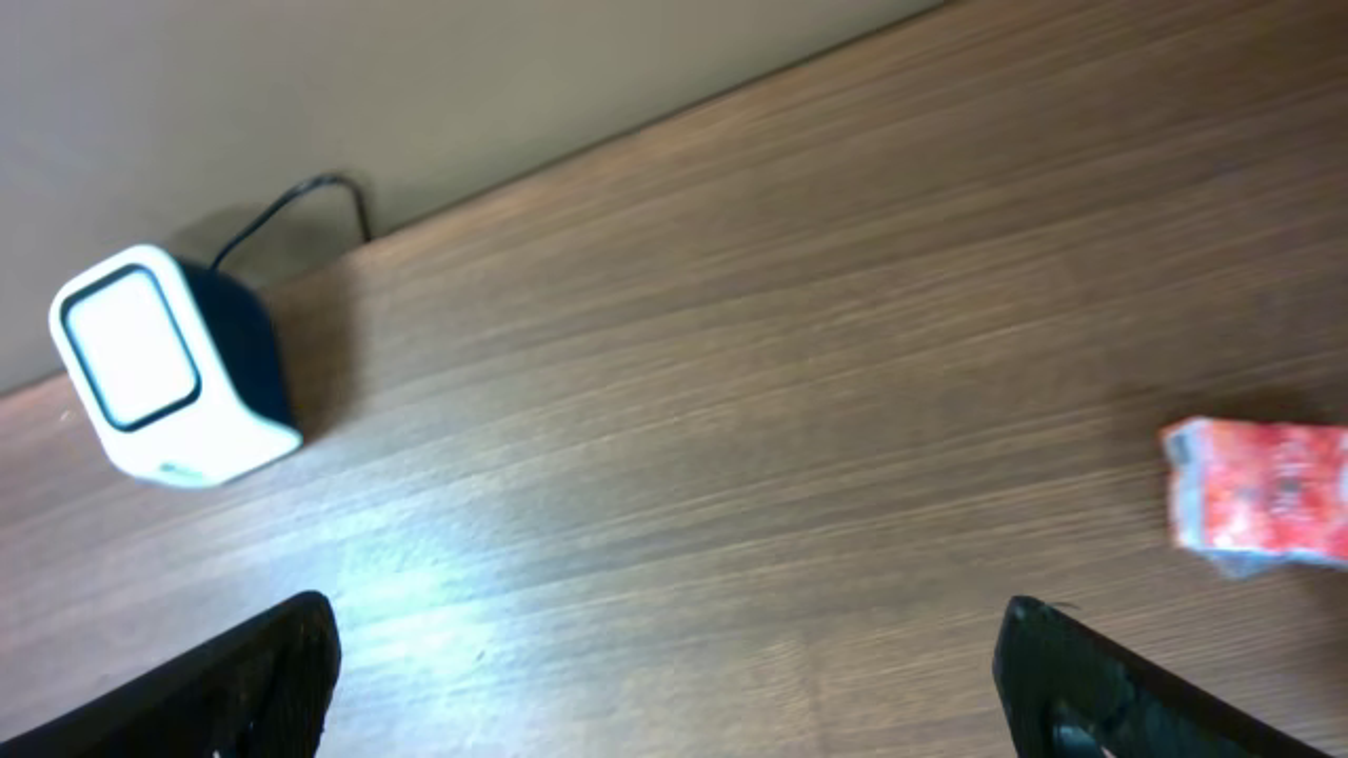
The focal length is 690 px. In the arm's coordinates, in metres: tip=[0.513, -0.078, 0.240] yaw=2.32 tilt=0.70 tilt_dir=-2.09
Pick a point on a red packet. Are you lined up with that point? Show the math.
Red packet: pixel (1256, 472)
Where the gripper would land, going straight down: (791, 564)
Offset right in the picture: about 0.182 m
Offset up in the picture: about 0.038 m
Picture right, in the arm's axes = (cos(yaw), sin(yaw)) = (cos(2.32), sin(2.32)) = (-0.681, 0.732)
Picture up, in the arm's axes = (-sin(yaw), cos(yaw)) = (-0.732, -0.681)
Move = offset right * picture right + offset up * picture up = 0.182 * (-0.681, 0.732) + 0.038 * (-0.732, -0.681) = (-0.152, 0.107) m
Goal = tip + move = (0.513, -0.078) + (-0.152, 0.107) = (0.361, 0.029) m
Distance to move = sqrt((-0.152)^2 + 0.107^2) = 0.186 m
Lined up (within 0.02 m)? 0.186 >= 0.02, so no
